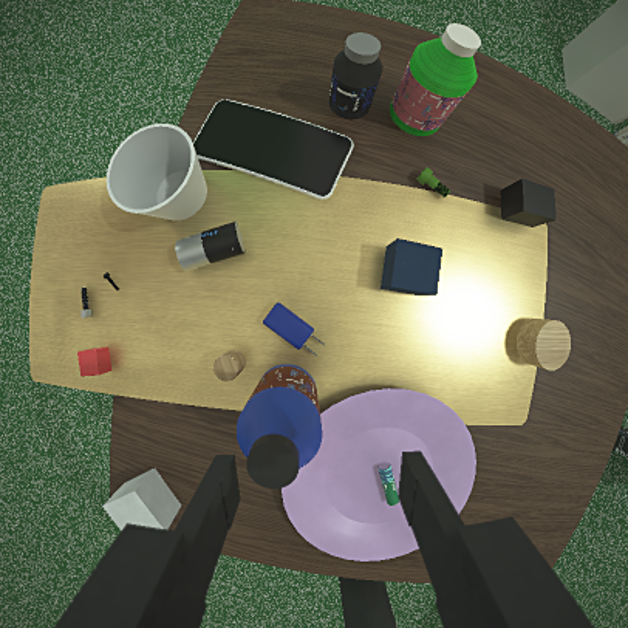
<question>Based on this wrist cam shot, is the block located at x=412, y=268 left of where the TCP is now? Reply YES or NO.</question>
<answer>NO</answer>
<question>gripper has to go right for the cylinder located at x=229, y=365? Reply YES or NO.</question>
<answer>NO</answer>
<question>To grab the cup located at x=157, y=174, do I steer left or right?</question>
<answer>Left, I think.</answer>
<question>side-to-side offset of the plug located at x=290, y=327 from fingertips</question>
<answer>It's 25 millimeters to the left.</answer>
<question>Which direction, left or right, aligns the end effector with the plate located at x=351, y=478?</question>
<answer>Right, that's it.</answer>
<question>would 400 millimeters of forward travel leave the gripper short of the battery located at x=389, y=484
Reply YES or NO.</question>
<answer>NO</answer>
